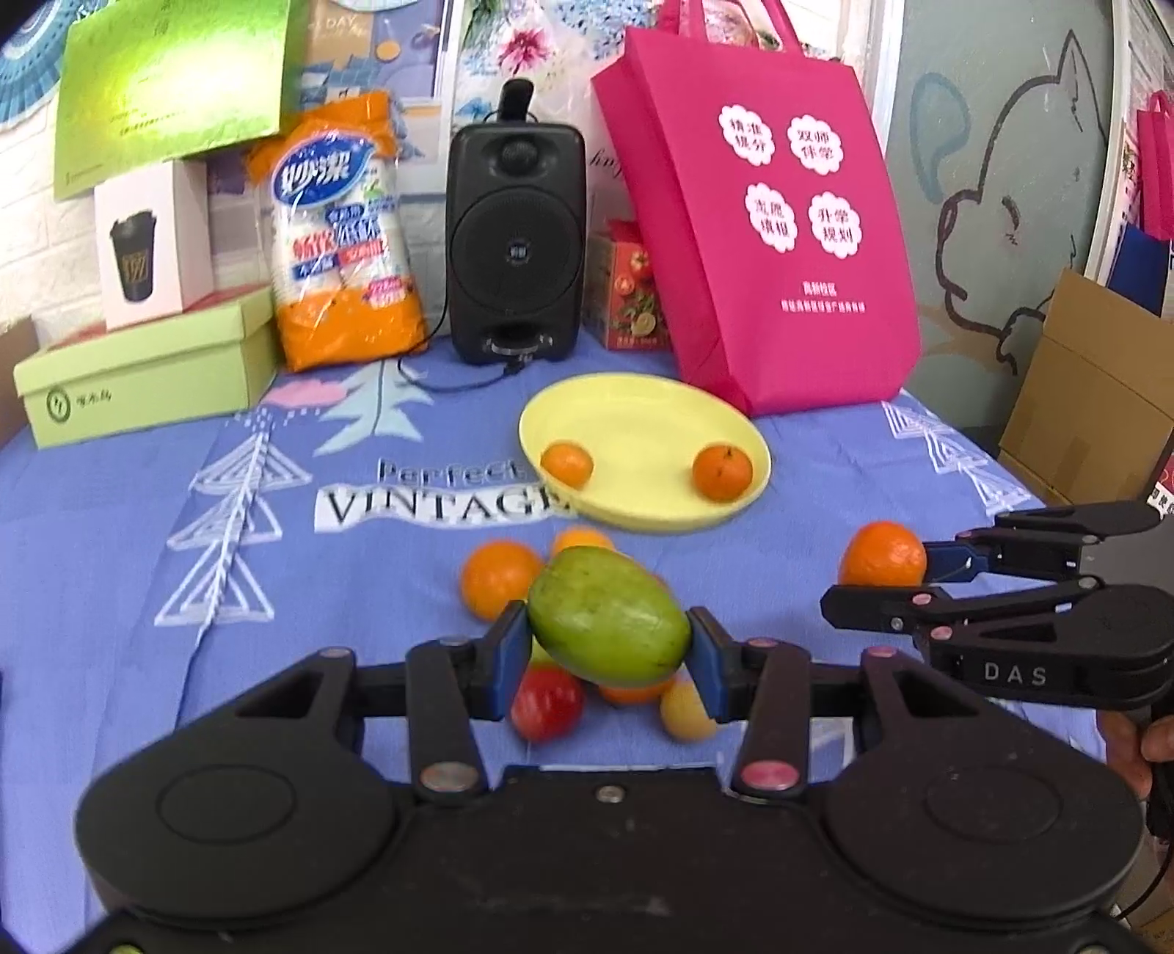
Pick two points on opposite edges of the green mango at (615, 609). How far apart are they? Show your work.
Real size ≈ 3.5 cm
Edges: (572, 674), (644, 568)
Apparent size = √((644 − 572)² + (674 − 568)²) = 128 px
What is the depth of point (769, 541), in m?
0.342
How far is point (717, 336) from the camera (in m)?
0.429
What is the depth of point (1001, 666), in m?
0.126
